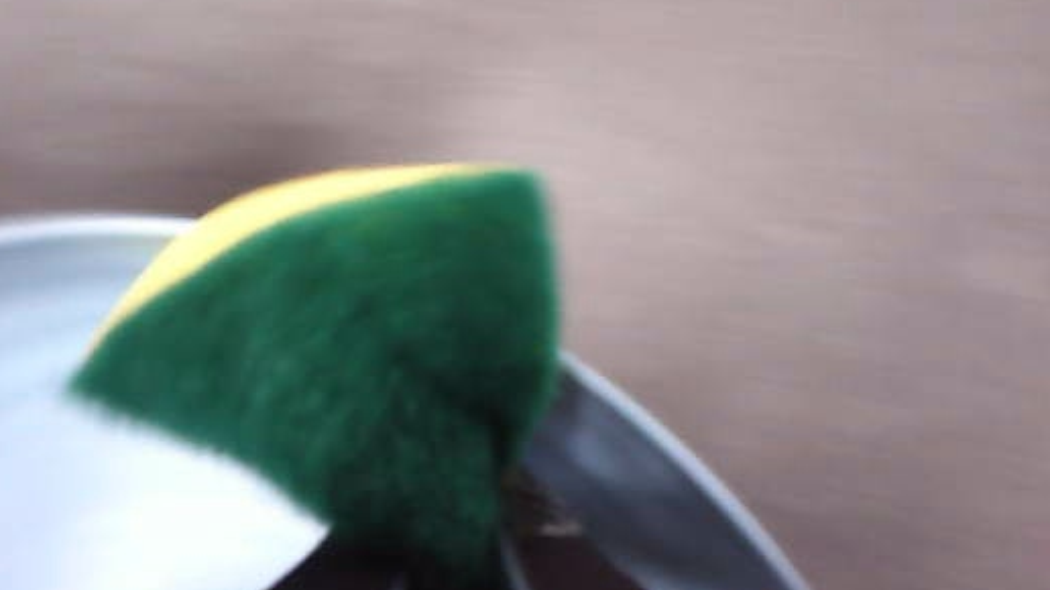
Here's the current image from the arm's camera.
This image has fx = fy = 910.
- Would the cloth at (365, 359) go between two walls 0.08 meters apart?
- Yes.
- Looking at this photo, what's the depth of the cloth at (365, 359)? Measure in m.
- About 0.099 meters.
